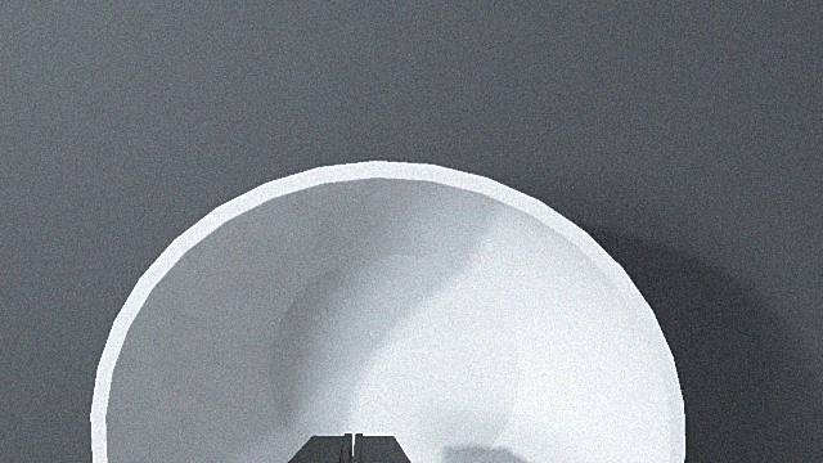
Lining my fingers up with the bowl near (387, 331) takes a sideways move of 0.007 m right.
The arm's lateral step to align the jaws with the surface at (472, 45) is 0.028 m right.
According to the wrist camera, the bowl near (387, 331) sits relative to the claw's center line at 0.020 m up.
